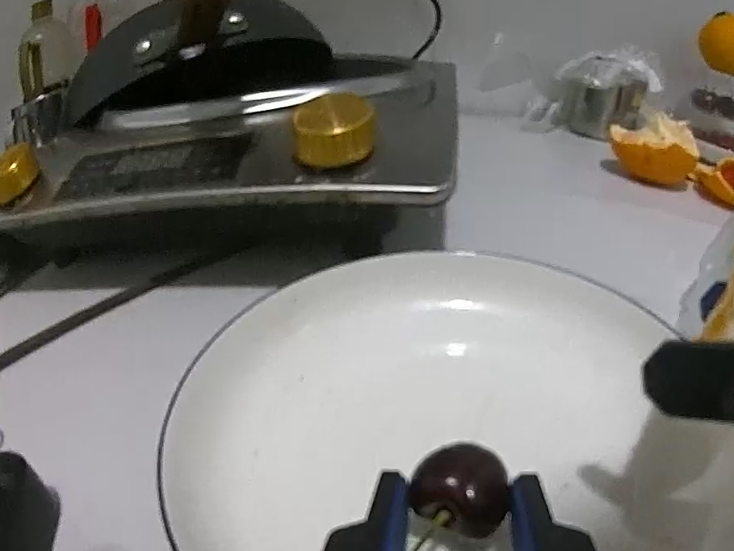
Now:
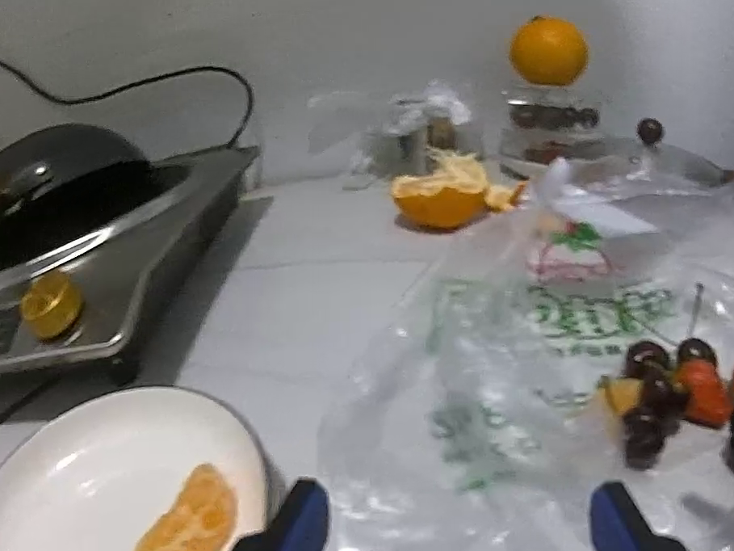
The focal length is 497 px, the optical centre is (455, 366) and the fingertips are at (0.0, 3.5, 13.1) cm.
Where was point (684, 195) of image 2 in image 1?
out of view
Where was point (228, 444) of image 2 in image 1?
[621, 329]
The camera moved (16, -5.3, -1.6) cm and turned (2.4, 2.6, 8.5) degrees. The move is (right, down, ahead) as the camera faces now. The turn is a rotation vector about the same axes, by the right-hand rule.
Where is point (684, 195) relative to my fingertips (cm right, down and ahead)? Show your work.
Match in image 1: out of view, so can't triangulate
Depth ≈ 27.7 cm
Right of the camera ≈ 14.5 cm
Down from the camera ≈ -10.8 cm
Offset = (right, down, depth) - fingertips = (14.5, -10.8, 27.7) - (0.0, 3.5, 13.1) = (14.5, -14.3, 14.6) cm
Between the fingers? no
